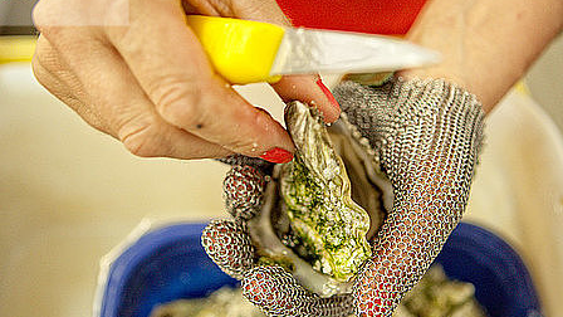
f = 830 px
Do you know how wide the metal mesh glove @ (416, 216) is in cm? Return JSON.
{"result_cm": 9.4}
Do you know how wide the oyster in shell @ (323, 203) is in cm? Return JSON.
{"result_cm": 5.8}
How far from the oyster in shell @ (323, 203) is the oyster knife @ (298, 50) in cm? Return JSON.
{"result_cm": 9.2}
